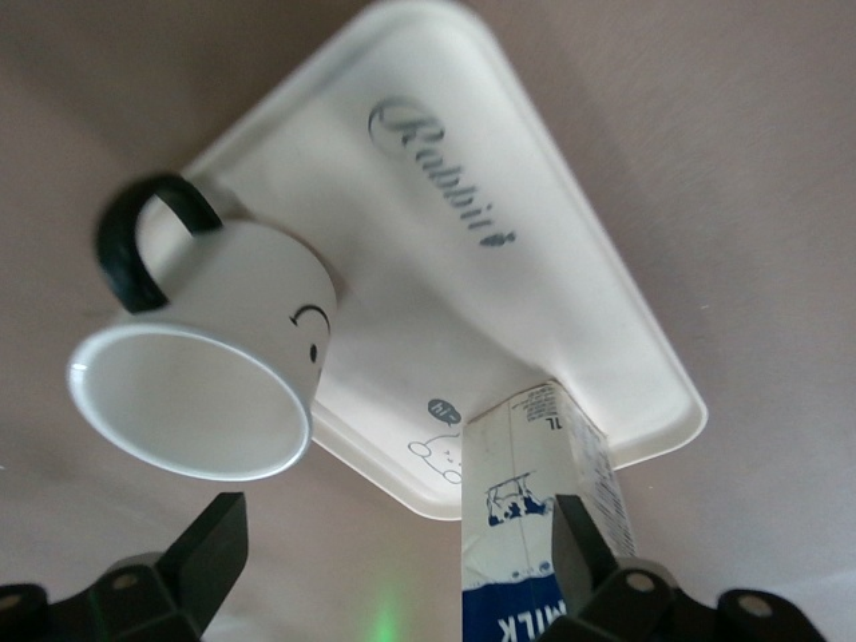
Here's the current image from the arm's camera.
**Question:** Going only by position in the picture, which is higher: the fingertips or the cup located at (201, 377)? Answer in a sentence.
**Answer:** In the picture, the cup located at (201, 377) appears higher than the fingertips.

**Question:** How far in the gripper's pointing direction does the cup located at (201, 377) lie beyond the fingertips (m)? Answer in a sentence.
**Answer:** Along where the gripper points, the separation between its tips and the cup located at (201, 377) is 0.095 meters.

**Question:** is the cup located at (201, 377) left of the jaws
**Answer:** Yes

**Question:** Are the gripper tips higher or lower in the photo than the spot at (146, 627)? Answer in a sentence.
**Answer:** In the photo, the gripper tips appear higher than the spot at (146, 627).

